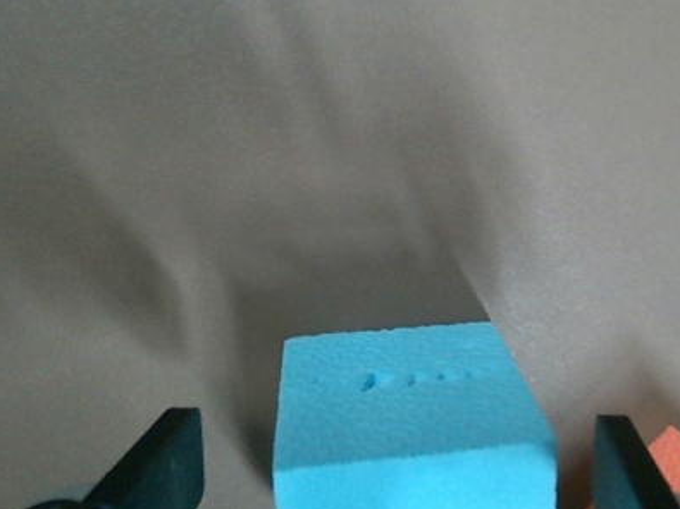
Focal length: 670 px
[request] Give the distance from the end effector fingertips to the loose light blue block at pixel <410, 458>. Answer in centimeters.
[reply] 3.2
